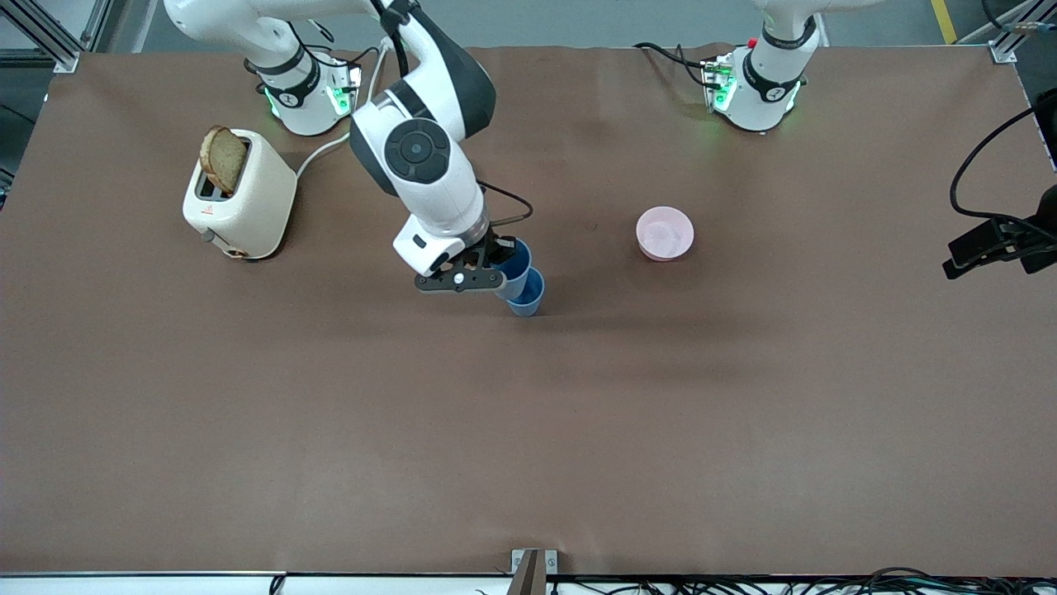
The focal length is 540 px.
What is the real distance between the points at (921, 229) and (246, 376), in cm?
146.0
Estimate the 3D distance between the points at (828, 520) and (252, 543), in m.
1.041
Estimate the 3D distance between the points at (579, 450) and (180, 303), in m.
0.890
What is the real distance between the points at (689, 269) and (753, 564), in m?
0.568
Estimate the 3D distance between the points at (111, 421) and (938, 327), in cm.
166.2
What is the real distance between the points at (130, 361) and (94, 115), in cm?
66.8
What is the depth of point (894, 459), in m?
1.015
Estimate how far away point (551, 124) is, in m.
1.289
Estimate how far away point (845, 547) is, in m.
0.963
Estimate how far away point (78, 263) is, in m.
1.198
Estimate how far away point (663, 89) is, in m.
1.332
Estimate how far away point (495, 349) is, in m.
1.108
